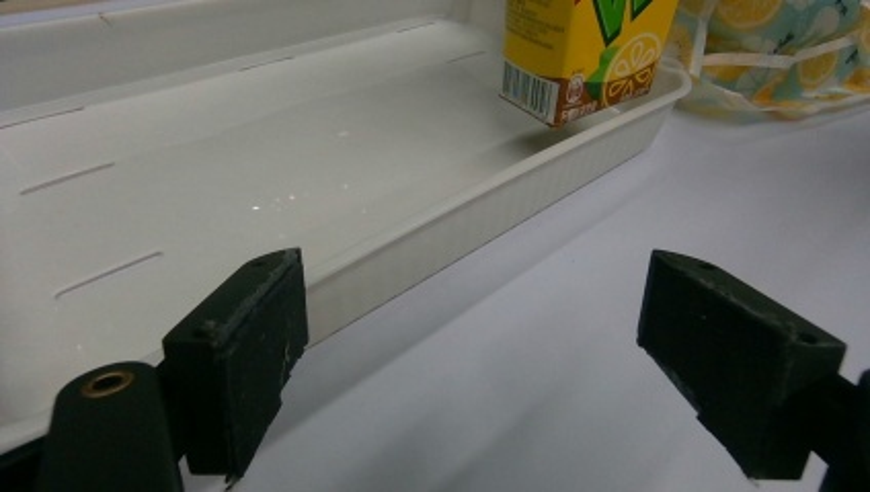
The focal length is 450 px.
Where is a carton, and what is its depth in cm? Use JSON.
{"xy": [583, 50], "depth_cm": 18.5}
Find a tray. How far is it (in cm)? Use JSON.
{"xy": [208, 167], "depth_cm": 21.0}
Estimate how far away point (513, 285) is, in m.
0.181
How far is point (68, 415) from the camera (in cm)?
5.7
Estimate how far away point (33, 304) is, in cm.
15.5
